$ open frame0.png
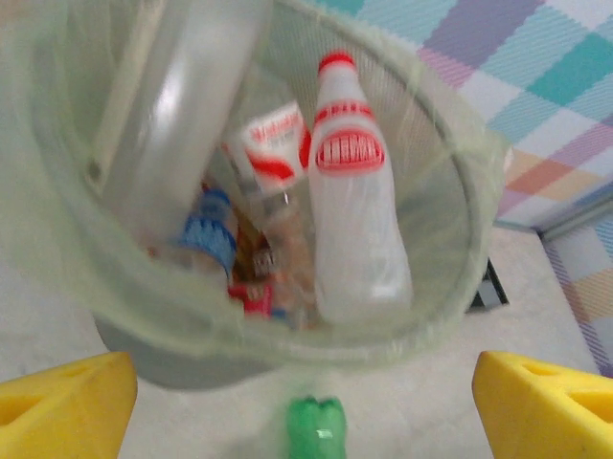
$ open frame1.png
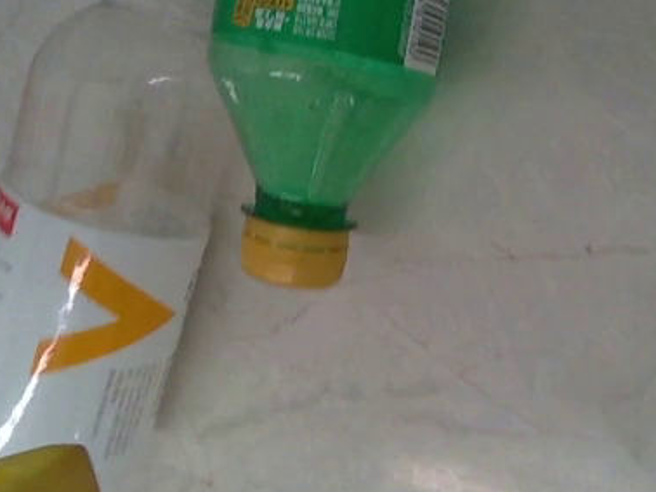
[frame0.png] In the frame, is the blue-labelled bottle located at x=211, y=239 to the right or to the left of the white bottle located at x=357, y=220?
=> left
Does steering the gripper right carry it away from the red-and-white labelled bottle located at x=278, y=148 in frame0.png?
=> yes
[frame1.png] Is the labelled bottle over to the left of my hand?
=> yes
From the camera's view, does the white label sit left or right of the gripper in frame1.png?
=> left
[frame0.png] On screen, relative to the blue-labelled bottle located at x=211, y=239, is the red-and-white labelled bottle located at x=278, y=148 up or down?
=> up
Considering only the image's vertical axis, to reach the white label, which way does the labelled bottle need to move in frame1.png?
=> down
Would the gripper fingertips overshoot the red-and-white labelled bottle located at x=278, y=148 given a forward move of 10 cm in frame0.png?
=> no
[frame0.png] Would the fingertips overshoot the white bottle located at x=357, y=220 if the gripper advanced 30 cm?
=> yes
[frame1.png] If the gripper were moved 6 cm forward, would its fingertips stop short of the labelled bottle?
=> yes
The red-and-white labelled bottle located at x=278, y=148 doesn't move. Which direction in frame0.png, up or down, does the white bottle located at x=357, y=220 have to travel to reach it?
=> up
